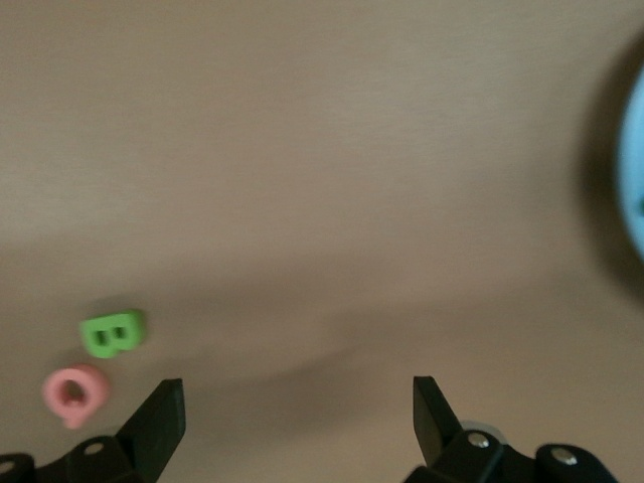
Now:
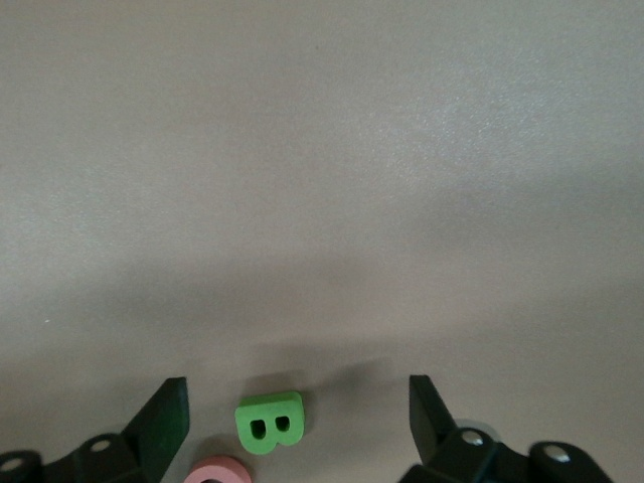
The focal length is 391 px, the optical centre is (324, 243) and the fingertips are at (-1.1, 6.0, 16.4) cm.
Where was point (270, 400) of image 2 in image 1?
[108, 314]
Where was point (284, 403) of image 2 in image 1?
[120, 316]
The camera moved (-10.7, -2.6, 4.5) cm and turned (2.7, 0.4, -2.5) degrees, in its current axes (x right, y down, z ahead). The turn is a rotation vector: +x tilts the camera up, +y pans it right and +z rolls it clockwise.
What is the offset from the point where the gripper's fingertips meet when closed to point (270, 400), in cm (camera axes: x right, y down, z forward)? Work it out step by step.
Match in image 1: (108, 314)
Lens distortion: small
Without the rotation = (108, 314) rotated by (-2.7, -0.4, 2.5) degrees = (99, 324)
Disparity in x = 99 - 270 = -171 px
Pixels from centre = 99 - 324 = -225 px
Depth = (focal length × move right - pixels from centre × move ahead) / disparity = (391 × (-10.7) - (-225) × 4.5) / (-171) = (-4183.7 - (-1012.5)) / (-171) = -3171.2 / (-171) = 18.5 cm
Right of the camera = (x - centre x) × depth / focal length = (270 - 324) × 18.5 / 391 = -2.6 cm
Down from the camera = (y - centre y) × depth / focal length = (400 - 243) × 18.5 / 391 = 7.4 cm
From the fingertips = (right, down, depth) - fingertips = (-2.6, 7.4, 18.5) - (-1.1, 6.0, 16.4) = (-1.5, 1.4, 2.1) cm
Between the fingers? no
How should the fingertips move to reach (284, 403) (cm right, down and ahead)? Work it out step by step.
Match in image 1: (120, 316)
Lens distortion: small
Without the rotation = (120, 316) rotated by (-2.7, -0.4, 2.5) degrees = (111, 326)
Disparity in x = 111 - 284 = -173 px
Pixels from centre = 111 - 324 = -213 px
Depth = (focal length × move right - pixels from centre × move ahead) / disparity = (391 × (-10.7) - (-213) × 4.5) / (-173) = (-4183.7 - (-958.5)) / (-173) = -3225.2 / (-173) = 18.6 cm
Right of the camera = (x - centre x) × depth / focal length = (284 - 324) × 18.6 / 391 = -1.9 cm
Down from the camera = (y - centre y) × depth / focal length = (403 - 243) × 18.6 / 391 = 7.6 cm
From the fingertips = (right, down, depth) - fingertips = (-1.9, 7.6, 18.6) - (-1.1, 6.0, 16.4) = (-0.8, 1.6, 2.2) cm
Between the fingers? no
